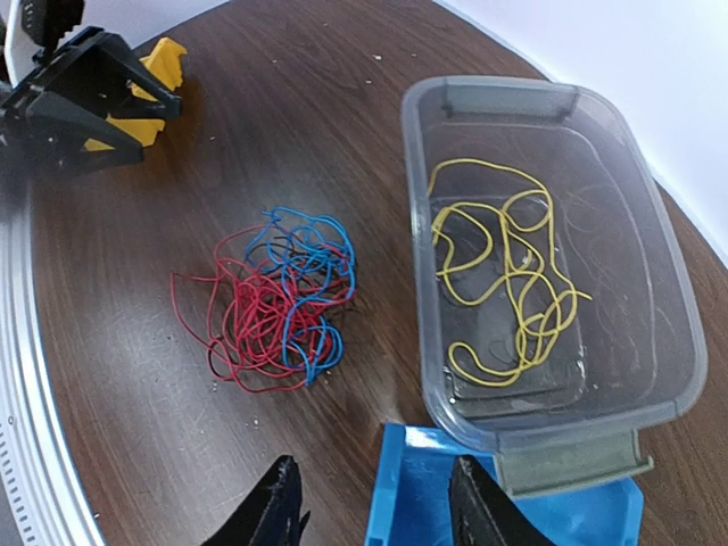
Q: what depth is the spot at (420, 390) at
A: ~29.2 cm
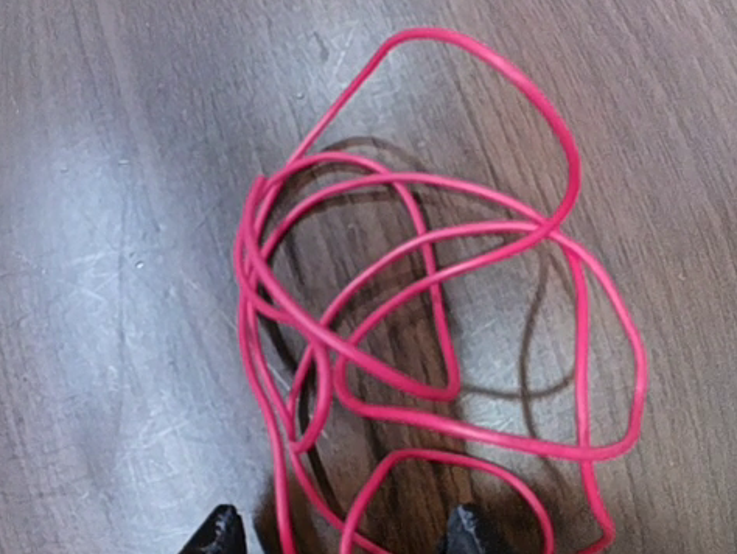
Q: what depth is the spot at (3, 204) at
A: ~11.6 cm
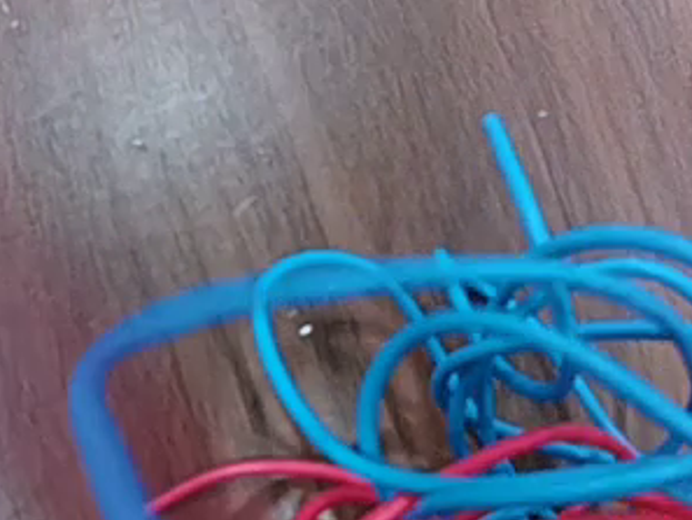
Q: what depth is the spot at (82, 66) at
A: ~11.1 cm
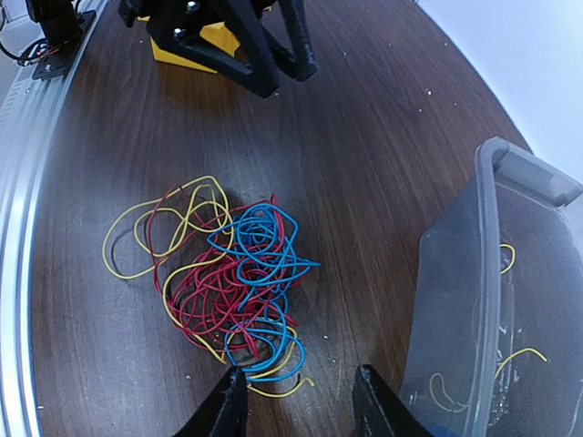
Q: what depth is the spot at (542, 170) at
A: ~20.1 cm
